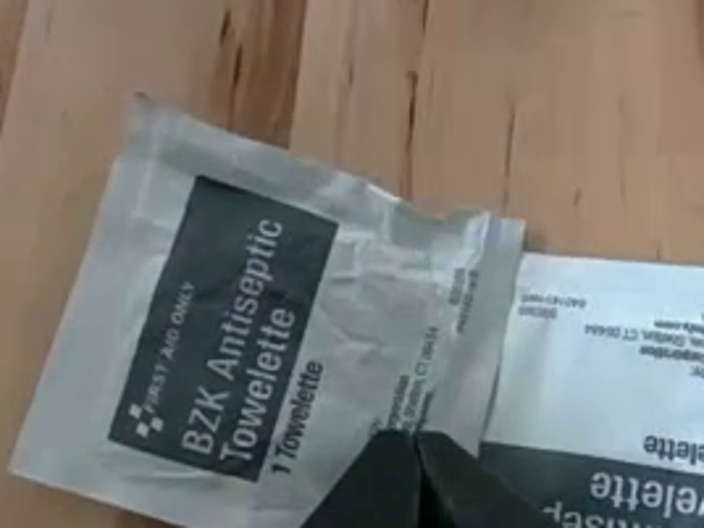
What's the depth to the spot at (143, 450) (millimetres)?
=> 125 millimetres.
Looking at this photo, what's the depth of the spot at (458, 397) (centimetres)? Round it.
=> 12 centimetres.
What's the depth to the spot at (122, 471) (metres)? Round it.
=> 0.13 metres.
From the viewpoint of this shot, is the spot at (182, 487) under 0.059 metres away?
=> No.
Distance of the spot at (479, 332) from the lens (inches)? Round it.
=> 5 inches.
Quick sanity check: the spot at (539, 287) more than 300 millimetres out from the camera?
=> No.
